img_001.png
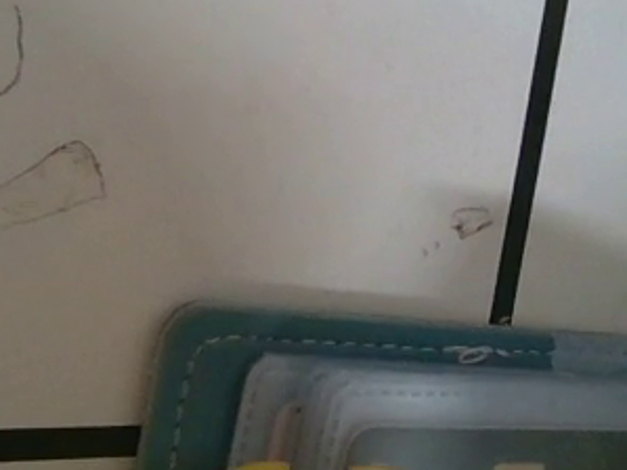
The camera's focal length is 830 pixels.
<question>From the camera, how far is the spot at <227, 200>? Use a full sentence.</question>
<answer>The photo places the spot at <227, 200> at a depth of 99 millimeters.</answer>
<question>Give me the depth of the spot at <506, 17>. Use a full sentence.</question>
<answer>Along the camera's viewing axis, the spot at <506, 17> is 110 millimeters out.</answer>
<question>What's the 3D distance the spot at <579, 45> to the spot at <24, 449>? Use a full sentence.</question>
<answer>The segment joining the spot at <579, 45> and the spot at <24, 449> has a length of 90 millimeters.</answer>
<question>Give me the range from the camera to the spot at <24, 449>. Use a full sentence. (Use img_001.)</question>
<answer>The spot at <24, 449> appears at a camera distance of 95 millimeters.</answer>
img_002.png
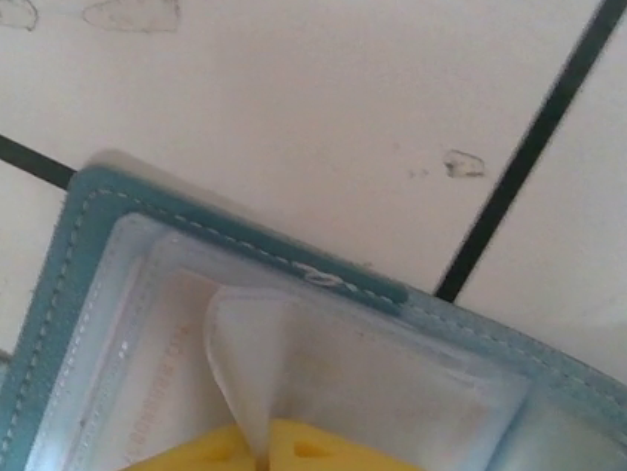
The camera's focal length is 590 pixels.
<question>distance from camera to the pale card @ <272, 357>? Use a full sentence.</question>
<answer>The pale card @ <272, 357> appears at a camera distance of 99 millimeters.</answer>
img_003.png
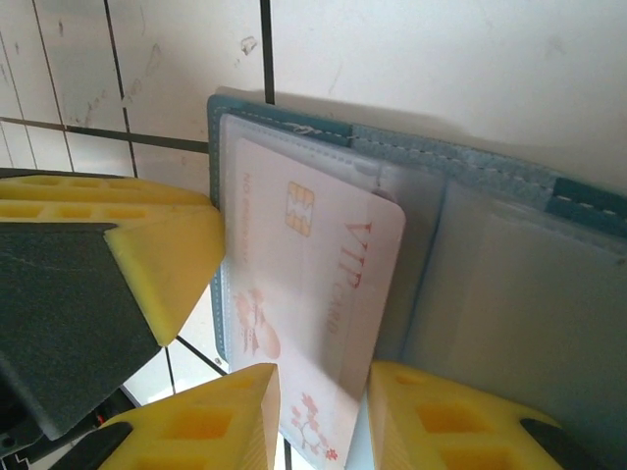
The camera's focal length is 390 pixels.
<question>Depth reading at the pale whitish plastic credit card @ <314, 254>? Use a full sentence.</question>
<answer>Seen from the camera, the pale whitish plastic credit card @ <314, 254> lies at a depth of 94 millimeters.</answer>
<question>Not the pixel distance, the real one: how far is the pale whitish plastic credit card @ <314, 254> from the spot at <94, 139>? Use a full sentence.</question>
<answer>A string stretched from the pale whitish plastic credit card @ <314, 254> to the spot at <94, 139> would measure 175 millimeters.</answer>
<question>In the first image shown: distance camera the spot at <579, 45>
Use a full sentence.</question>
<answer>As far as I can tell, the spot at <579, 45> is 116 millimeters from the camera.</answer>
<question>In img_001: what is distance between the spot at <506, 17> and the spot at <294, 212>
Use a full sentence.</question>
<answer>Measured in 3D, the distance from the spot at <506, 17> to the spot at <294, 212> is 39 millimeters.</answer>
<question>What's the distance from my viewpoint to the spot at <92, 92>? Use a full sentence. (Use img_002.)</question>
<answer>The distance between the lens and the spot at <92, 92> is 92 millimeters.</answer>
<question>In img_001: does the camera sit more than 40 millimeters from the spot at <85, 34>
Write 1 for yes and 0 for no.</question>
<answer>1</answer>
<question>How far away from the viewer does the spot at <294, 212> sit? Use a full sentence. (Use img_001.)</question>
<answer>Along the camera's viewing axis, the spot at <294, 212> is 103 millimeters out.</answer>
